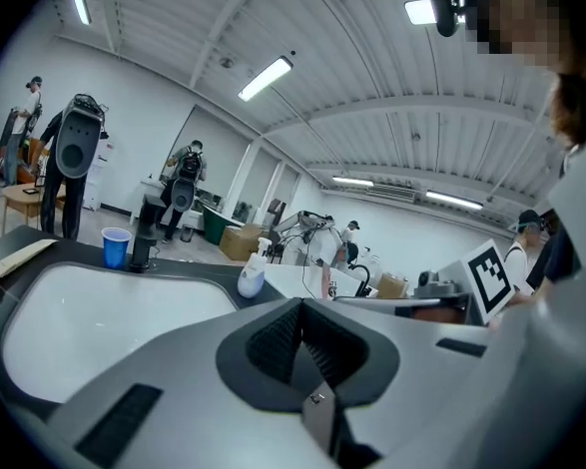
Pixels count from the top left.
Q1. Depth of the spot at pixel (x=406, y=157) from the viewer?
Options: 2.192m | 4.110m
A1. 2.192m

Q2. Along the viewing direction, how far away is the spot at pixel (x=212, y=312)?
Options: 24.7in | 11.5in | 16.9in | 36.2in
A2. 11.5in

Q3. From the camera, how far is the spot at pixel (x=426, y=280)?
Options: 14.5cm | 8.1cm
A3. 14.5cm

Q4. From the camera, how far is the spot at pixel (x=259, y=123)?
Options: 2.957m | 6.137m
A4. 2.957m

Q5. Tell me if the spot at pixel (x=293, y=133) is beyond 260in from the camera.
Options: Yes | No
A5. No

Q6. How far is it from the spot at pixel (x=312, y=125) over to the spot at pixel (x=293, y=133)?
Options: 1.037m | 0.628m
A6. 0.628m

